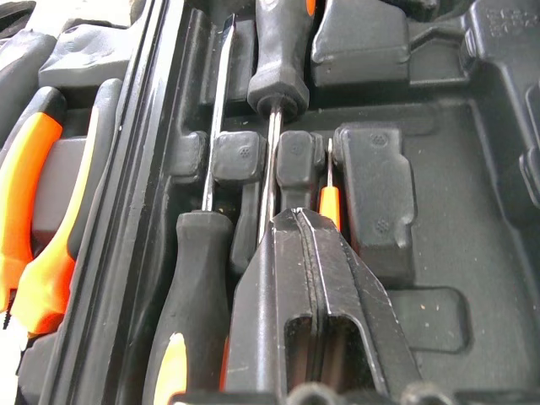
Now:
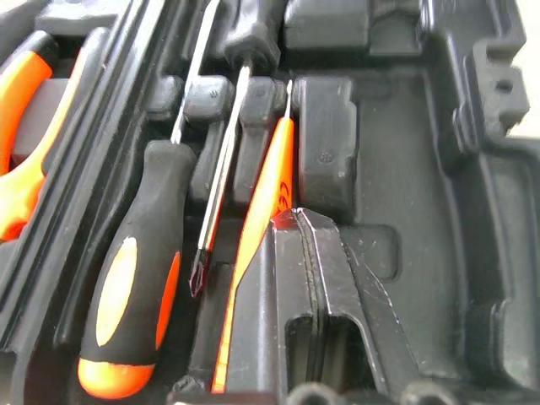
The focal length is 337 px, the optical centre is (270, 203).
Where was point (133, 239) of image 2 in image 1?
[180, 335]
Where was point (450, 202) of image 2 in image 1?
[521, 258]
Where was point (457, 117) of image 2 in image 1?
[526, 165]
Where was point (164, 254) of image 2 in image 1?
[214, 346]
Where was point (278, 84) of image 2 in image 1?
[316, 138]
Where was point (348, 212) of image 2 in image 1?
[408, 278]
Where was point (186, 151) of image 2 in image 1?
[222, 221]
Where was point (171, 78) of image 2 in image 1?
[194, 135]
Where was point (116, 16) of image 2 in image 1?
[125, 63]
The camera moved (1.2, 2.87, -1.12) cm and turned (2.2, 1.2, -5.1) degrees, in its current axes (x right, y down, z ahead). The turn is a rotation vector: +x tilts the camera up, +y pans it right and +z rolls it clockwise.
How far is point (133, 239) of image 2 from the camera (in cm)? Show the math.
Match in image 1: (180, 335)
Lens distortion: small
With the camera's turn undone = (180, 335) rotated by (-2.2, -1.2, 5.1) degrees = (159, 342)
Disparity in y = 342 - 239 = 103 px
Pixels from centre = 342 - 203 = 139 px
Depth = (focal length * move down - pixels from centre * move ahead) / disparity = (337 * 2.87 - 139 * (-1.12)) / 103 = (967.19 - (-155.68)) / 103 = 1122.87 / 103 = 10.9 cm
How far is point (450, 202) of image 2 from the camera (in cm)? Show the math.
Match in image 1: (521, 258)
Lens distortion: small
With the camera's turn undone = (521, 258) rotated by (-2.2, -1.2, 5.1) degrees = (506, 292)
Disparity in y = 292 - 202 = 90 px
Pixels from centre = 292 - 203 = 89 px
Depth = (focal length * move down - pixels from centre * move ahead) / disparity = (337 * 2.87 - 89 * (-1.12)) / 90 = (967.19 - (-99.68)) / 90 = 1066.87 / 90 = 11.9 cm
